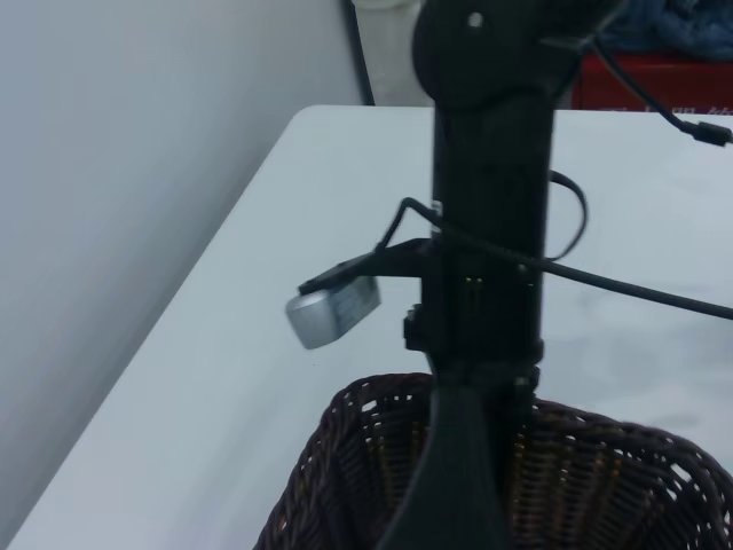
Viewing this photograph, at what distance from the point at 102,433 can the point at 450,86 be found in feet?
1.767

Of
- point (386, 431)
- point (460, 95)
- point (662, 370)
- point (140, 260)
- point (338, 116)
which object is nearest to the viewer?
point (460, 95)

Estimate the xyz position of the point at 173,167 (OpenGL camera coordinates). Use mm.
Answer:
(-247, 143, -869)

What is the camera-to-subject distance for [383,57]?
128.0 centimetres

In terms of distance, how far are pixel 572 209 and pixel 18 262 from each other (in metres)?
0.564

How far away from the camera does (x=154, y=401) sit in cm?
71.8

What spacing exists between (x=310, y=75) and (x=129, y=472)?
72.9 centimetres

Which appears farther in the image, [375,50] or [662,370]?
[375,50]

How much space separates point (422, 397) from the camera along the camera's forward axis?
49.7 centimetres

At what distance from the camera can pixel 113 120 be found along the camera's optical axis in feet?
2.519

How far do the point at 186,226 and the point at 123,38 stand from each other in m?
0.239

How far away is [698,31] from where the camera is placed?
4.241 ft

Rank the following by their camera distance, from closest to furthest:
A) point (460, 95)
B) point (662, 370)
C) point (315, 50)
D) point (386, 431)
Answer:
point (460, 95) → point (386, 431) → point (662, 370) → point (315, 50)

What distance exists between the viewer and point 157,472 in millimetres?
659

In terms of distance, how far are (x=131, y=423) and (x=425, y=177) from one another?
43.3cm

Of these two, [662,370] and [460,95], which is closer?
[460,95]

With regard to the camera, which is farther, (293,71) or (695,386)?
(293,71)

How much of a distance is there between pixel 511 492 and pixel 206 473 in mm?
292

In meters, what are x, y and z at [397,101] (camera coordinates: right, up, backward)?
(0.045, 0.348, -1.338)

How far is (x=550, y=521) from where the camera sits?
19.68 inches

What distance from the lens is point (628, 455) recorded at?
0.454 meters

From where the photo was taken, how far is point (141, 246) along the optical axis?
2.736 feet

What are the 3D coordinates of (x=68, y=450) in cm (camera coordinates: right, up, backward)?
(-33.1, -18.1, -76.5)
